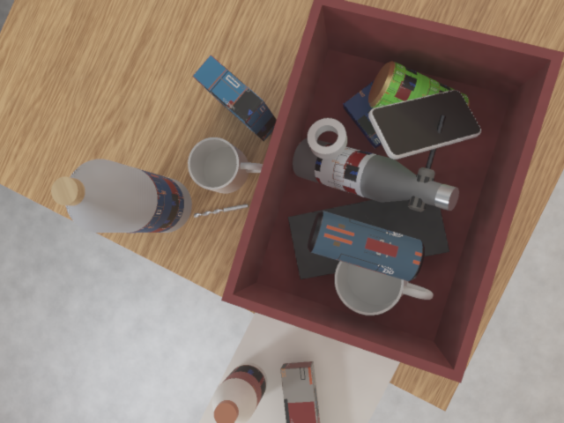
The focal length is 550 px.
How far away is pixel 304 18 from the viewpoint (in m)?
0.86

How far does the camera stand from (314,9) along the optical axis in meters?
0.68

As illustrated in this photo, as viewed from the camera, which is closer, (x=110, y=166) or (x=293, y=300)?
(x=110, y=166)

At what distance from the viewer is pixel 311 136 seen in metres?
0.75

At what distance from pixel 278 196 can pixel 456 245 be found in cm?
27.0

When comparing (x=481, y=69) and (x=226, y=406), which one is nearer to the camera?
(x=226, y=406)

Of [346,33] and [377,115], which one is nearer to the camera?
[377,115]

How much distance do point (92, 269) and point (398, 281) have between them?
1.03 meters

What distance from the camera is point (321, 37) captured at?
75.0 centimetres

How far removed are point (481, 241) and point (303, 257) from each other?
24.7 centimetres

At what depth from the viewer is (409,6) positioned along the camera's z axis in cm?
83.8

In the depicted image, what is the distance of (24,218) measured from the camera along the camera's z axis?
156.6 cm

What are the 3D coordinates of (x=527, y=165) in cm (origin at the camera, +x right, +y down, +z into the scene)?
(28.3, -5.3, 64.5)

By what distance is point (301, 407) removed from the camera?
0.80 meters

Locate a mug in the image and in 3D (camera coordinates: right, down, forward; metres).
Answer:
[373,289], at (0.129, 0.111, 0.787)

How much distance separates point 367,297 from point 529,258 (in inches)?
30.34

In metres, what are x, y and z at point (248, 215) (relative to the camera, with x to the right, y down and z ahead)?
(-0.041, 0.005, 0.685)

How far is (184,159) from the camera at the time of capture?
34.46 inches

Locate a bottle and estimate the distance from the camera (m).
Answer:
(240,394), 0.723 m
